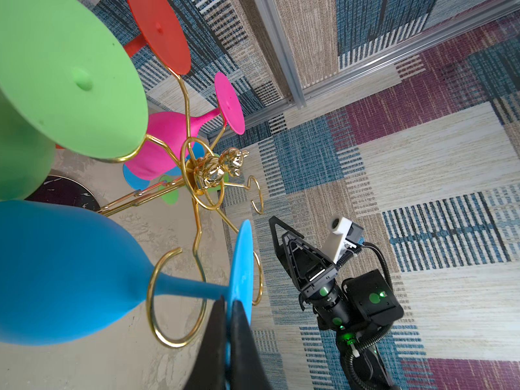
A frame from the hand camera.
[request] Is it the case that point x=63, y=302 is closer to the camera than point x=263, y=105? Write 1 for yes and 0 for no.
[reply] 1
[request] What's the distance to point x=197, y=288 from the camera position?
[reply] Looks like 10.8 cm.
[request] does point x=264, y=49 sit further than 25 cm away from the lens
Write 1 for yes and 0 for no.
[reply] 1
[request] Depth estimate for point x=384, y=137, please.
[reply] Approximately 71.0 cm.
[request] If I drew a straight line from point x=197, y=288 to point x=386, y=328, how long would it be?
[reply] I'd say 39.2 cm.
